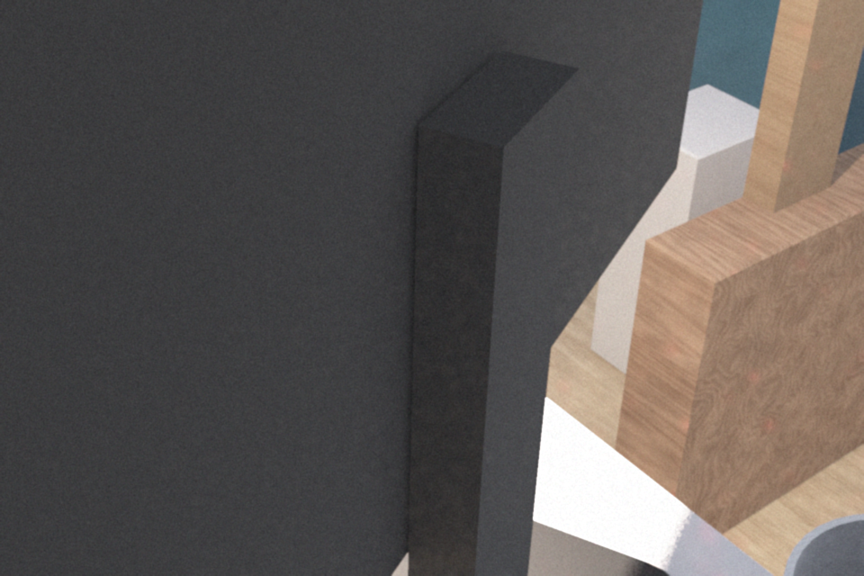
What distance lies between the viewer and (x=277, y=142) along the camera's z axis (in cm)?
27.8

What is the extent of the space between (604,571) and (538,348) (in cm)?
19.2

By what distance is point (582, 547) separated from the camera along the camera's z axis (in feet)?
1.913

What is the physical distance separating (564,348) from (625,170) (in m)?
1.728

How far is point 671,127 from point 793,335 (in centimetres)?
118.9

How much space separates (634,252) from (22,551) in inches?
74.90

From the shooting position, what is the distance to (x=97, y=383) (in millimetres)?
241

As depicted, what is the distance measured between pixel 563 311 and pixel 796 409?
1422 millimetres

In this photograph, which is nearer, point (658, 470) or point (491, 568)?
point (491, 568)

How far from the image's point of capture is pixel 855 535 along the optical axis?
18.57 inches

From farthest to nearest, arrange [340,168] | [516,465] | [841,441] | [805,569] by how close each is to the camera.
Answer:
1. [841,441]
2. [805,569]
3. [516,465]
4. [340,168]

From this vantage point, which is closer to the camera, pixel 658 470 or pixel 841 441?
pixel 658 470

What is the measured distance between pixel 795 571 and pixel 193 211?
0.962 feet

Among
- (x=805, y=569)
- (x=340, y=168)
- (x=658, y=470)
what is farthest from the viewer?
(x=658, y=470)

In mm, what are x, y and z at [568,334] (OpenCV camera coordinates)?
(248, 84, 2315)

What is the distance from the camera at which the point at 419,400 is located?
15.51 inches

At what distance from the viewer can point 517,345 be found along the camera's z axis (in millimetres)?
394

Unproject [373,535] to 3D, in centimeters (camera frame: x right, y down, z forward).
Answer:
(-1.8, 7.8, 40.3)

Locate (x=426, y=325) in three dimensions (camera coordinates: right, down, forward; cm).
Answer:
(-0.2, 1.1, 37.7)

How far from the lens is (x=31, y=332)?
0.219 meters

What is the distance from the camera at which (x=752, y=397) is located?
1.758 metres

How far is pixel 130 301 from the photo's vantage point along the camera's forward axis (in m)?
0.244

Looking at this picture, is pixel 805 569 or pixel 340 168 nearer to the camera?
pixel 340 168
